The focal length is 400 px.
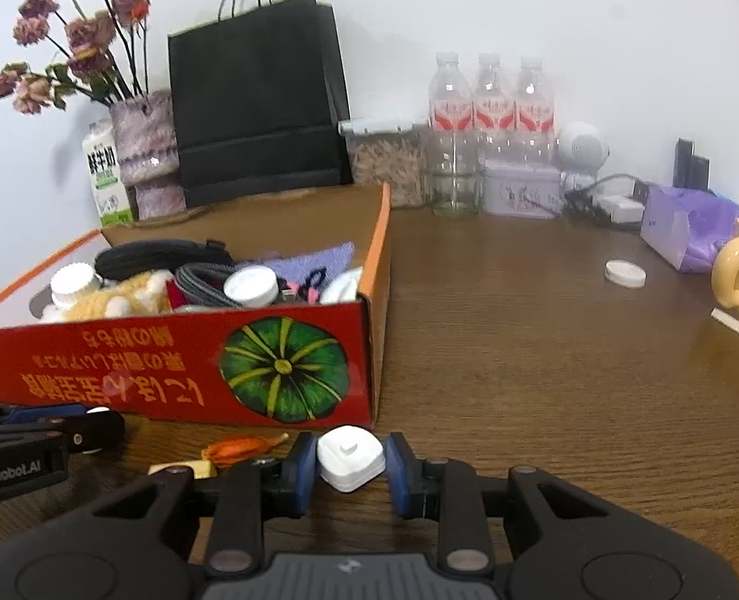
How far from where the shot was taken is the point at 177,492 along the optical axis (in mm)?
71

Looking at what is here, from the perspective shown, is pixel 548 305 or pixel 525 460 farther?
pixel 548 305

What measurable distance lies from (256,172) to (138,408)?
1.449ft

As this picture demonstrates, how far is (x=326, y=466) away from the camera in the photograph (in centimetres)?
13.8

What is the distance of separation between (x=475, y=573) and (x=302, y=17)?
58.9 cm

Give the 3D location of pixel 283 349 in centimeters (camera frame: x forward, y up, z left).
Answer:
(16.7, -2.1, 3.6)

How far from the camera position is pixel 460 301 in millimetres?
302

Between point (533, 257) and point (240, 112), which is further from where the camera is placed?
point (240, 112)

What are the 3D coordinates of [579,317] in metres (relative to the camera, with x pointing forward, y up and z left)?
(0.269, -0.009, -0.155)

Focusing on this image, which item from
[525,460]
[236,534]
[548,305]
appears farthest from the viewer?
[548,305]

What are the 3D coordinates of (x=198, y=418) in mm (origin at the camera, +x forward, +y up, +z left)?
(196, -62, 92)

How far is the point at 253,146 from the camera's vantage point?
1.780ft

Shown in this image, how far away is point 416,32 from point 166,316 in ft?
1.932

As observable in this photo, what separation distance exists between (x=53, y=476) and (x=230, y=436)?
96mm

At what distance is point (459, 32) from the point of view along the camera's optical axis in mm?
518

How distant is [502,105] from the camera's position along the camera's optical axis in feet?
1.707

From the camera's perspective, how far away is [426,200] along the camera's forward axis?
55.4 centimetres

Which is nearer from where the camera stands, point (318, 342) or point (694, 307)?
point (318, 342)

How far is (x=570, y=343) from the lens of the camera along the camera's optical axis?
0.242 metres

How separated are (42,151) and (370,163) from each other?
0.835 meters

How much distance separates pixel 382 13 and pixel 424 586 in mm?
689

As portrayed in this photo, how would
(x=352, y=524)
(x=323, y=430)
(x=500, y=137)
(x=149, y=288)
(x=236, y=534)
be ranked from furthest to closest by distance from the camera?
(x=500, y=137), (x=149, y=288), (x=323, y=430), (x=352, y=524), (x=236, y=534)

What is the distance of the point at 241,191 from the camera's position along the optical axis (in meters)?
0.574
